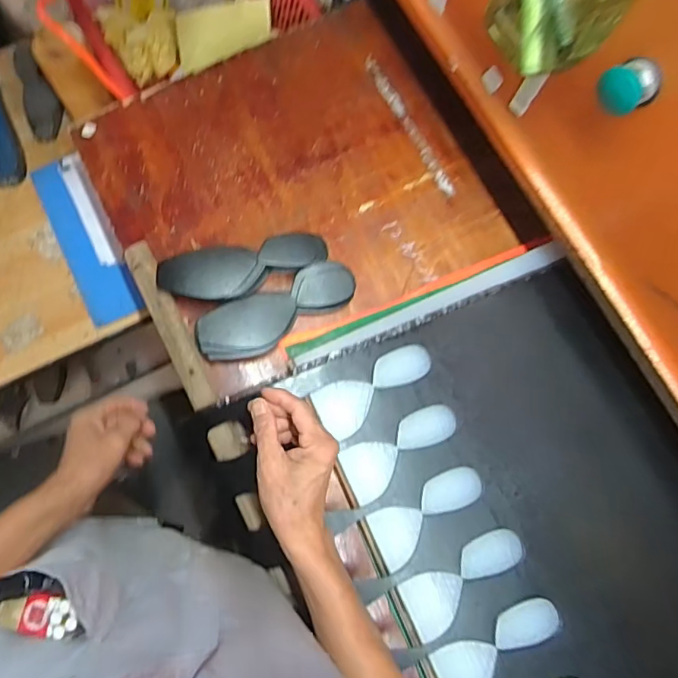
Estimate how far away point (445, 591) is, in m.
0.529
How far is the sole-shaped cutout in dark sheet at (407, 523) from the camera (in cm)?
54.8
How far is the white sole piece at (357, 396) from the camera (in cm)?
58.4
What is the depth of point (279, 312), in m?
0.612
